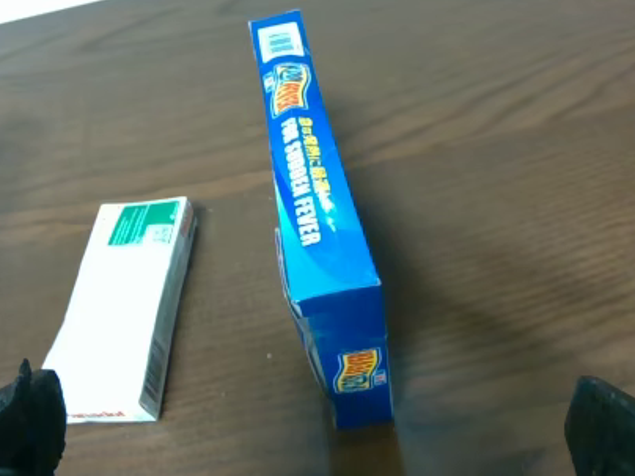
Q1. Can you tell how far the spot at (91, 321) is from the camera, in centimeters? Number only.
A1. 23.7

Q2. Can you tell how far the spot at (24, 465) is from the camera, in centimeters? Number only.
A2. 8.3

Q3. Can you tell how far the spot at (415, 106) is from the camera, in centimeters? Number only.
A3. 34.6

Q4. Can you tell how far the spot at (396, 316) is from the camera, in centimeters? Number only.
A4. 24.5

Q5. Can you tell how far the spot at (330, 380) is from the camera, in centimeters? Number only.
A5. 17.8

